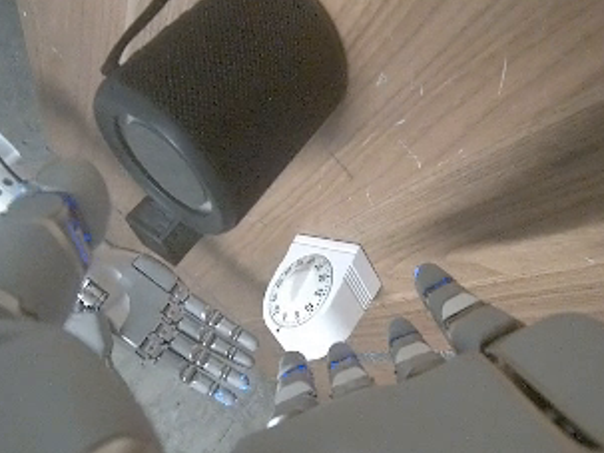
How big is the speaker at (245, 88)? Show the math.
True size: about 12.1 cm
Opposite edges: (136, 178), (331, 20)
Apparent size = sqrt((331 - 136)^2 + (178 - 20)^2) = 251 px
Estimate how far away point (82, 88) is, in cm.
46.0
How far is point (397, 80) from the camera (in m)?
0.223
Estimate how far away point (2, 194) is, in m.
0.421
